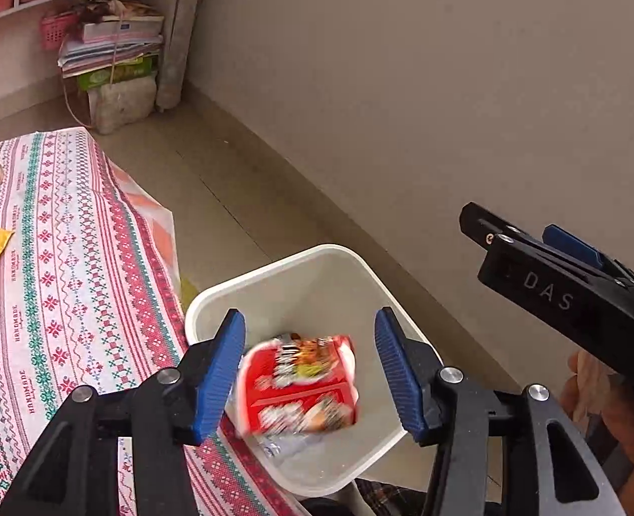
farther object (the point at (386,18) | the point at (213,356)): point at (386,18)
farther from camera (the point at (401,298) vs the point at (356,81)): point at (401,298)
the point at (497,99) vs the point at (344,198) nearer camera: point at (497,99)
